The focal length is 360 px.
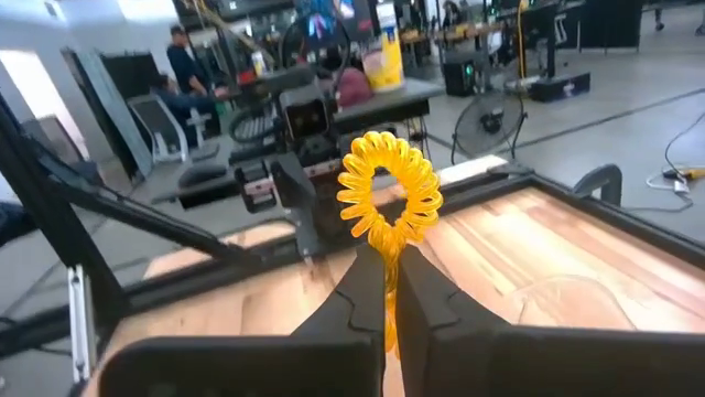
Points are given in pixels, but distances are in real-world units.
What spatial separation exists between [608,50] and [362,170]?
6.174 metres

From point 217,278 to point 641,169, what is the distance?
8.813 ft

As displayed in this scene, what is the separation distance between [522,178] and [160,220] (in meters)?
0.609

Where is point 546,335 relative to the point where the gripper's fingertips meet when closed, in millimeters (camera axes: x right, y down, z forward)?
(10, -5, -73)

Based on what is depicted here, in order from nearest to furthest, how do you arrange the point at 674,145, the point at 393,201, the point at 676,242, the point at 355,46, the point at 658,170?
the point at 676,242
the point at 393,201
the point at 355,46
the point at 658,170
the point at 674,145

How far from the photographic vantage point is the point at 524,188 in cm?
63.8

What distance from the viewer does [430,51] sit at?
17.425 feet

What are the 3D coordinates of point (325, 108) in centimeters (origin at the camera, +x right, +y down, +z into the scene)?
(-2.5, -10.1, 38.8)

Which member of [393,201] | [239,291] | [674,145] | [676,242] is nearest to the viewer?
[676,242]

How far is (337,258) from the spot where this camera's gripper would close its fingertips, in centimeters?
47.1

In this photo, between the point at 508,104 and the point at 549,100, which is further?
the point at 549,100

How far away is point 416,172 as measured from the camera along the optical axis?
10.3 cm

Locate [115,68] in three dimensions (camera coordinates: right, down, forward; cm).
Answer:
(-271.3, -154.1, 411.2)

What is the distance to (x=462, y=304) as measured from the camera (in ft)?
0.224

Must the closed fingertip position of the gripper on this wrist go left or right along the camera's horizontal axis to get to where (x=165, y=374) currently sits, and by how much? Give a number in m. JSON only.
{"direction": "left", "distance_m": 0.029}

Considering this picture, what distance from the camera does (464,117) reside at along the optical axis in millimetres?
2710

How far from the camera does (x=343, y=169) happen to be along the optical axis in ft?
1.319

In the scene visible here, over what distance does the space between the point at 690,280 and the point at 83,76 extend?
5394 mm

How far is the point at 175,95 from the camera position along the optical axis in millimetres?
3346

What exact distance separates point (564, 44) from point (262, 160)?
5716 mm

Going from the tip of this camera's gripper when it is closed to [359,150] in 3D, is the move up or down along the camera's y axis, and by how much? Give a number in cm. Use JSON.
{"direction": "up", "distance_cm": 3.3}

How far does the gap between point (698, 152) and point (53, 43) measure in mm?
6140

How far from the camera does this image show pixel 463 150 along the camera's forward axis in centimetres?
275.1

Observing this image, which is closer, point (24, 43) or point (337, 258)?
point (337, 258)

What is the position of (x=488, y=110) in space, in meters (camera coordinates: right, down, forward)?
(1.069, -0.691, 2.712)

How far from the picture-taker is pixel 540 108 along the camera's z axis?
3715 mm

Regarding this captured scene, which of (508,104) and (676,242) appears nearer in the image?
(676,242)
